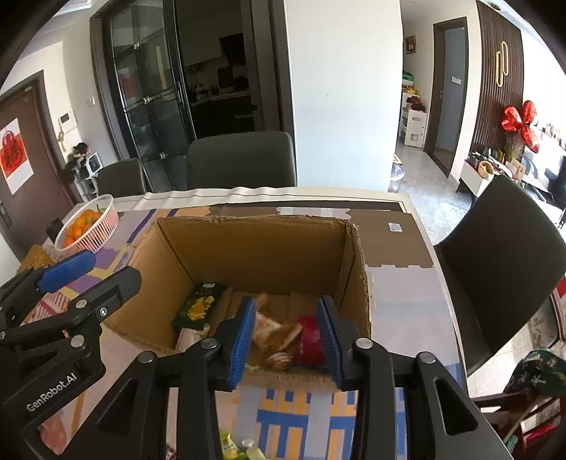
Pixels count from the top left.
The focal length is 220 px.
Operator: Which is at less depth: the red packet near (310, 340) or the spot at (303, 207)?
A. the spot at (303, 207)
B. the red packet near (310, 340)
Robot: B. the red packet near (310, 340)
Operator: What's the front-to-back distance from the spot at (346, 388) to the spot at (189, 164), relative to the camera?
A. 295 mm
B. 148 mm
C. 1180 mm
D. 590 mm
Robot: D. 590 mm
Operator: Guess how far the spot at (200, 280) is from the lens.
A. 1501 mm
B. 691 mm
C. 146 mm
D. 318 mm
Robot: D. 318 mm
Operator: Which object, the spot at (352, 199) or the spot at (142, 254), has more distance to the camera?
A. the spot at (352, 199)
B. the spot at (142, 254)
Robot: A. the spot at (352, 199)
Operator: Measure the spot at (189, 164) to the red packet near (310, 340), straight line.
A. 2568 mm
B. 1640 mm
C. 669 mm
D. 1048 mm
Robot: C. 669 mm
Operator: What distance is the spot at (359, 107) from the camera at?
A. 1875 mm
B. 495 mm
C. 3650 mm
D. 963 mm
Robot: D. 963 mm
Operator: What distance is there between the spot at (359, 107) and the spot at (303, 207)?
A. 888 mm
B. 565 mm
Robot: A. 888 mm
